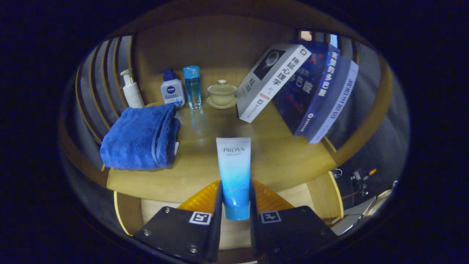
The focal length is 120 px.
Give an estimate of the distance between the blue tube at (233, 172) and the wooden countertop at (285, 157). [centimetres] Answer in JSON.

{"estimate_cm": 14.3}

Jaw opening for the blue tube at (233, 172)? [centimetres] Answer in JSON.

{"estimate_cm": 3.3}

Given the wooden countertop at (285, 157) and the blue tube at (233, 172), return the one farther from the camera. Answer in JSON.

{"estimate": "wooden countertop"}

